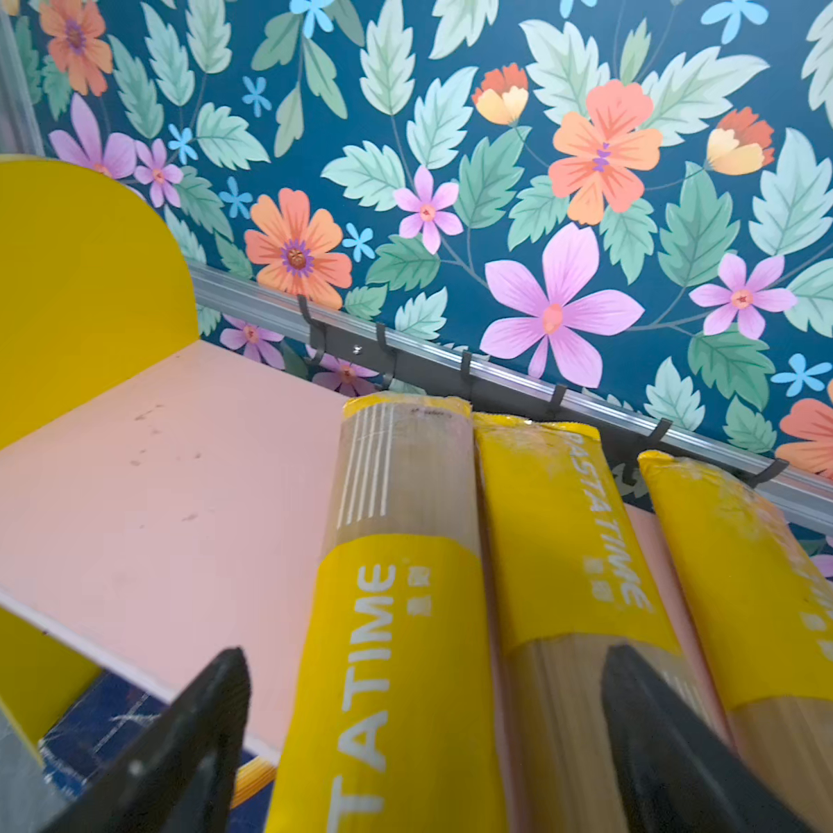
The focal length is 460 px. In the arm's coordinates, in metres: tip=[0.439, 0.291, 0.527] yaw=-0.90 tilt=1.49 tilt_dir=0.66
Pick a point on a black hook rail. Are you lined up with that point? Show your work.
Black hook rail: at (516, 400)
Going straight down, the gripper lands at: (384, 811)
Error right in the image: about 0.103 m
Error up in the image: about 0.294 m
Image right, in the arm's axes = (cos(yaw), sin(yaw)) = (cos(-0.90), sin(-0.90)) = (0.622, -0.783)
Image up, in the arm's axes = (-sin(yaw), cos(yaw)) = (0.783, 0.622)
Move = error right * image right + error up * image up = 0.103 * (0.622, -0.783) + 0.294 * (0.783, 0.622) = (0.294, 0.102) m
Goal = tip + move = (0.439, 0.291) + (0.294, 0.102) = (0.733, 0.393) m
Distance to move = sqrt(0.294^2 + 0.102^2) = 0.311 m
Lined up (within 0.02 m)? 0.311 >= 0.02, so no
